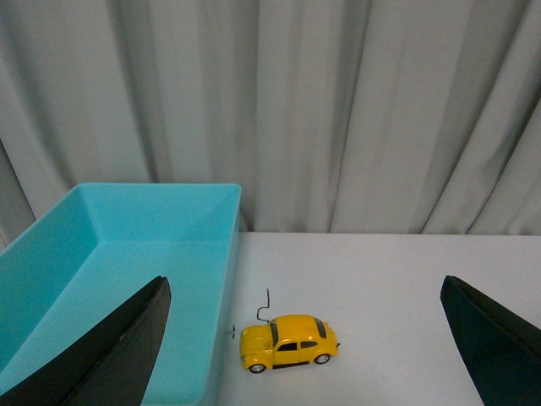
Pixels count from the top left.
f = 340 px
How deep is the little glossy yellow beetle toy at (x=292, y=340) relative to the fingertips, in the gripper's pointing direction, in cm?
15.0 cm
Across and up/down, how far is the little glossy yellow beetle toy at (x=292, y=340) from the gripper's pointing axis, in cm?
1.3 cm to the right, 21.7 cm down
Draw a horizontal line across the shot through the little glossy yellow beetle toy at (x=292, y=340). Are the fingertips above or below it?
above
